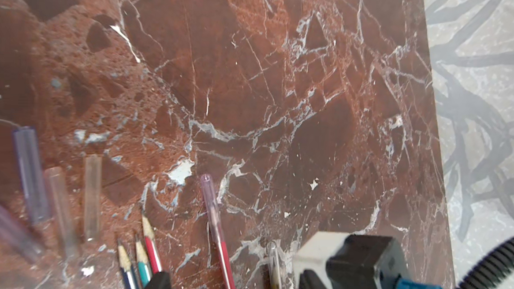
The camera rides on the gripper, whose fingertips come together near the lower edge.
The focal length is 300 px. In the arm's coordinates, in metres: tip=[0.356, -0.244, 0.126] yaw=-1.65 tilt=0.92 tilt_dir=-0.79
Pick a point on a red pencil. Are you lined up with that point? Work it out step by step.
Red pencil: at (146, 224)
Where the gripper would land, going straight down: (113, 234)
Offset right in the picture ≈ 0.019 m
Offset up in the picture ≈ 0.004 m
Picture right, in the arm's axes = (cos(yaw), sin(yaw)) = (cos(-1.65), sin(-1.65)) = (-0.079, -0.997)
Picture up, in the arm's axes = (-sin(yaw), cos(yaw)) = (0.997, -0.079)
Move = offset right * picture right + offset up * picture up = 0.019 * (-0.079, -0.997) + 0.004 * (0.997, -0.079) = (0.002, -0.019) m
New position = tip + move = (0.356, -0.244) + (0.002, -0.019) = (0.358, -0.263) m
Distance to move = sqrt(0.002^2 + (-0.019)^2) = 0.019 m
Lined up (within 0.02 m)? 0.019 < 0.02, so yes
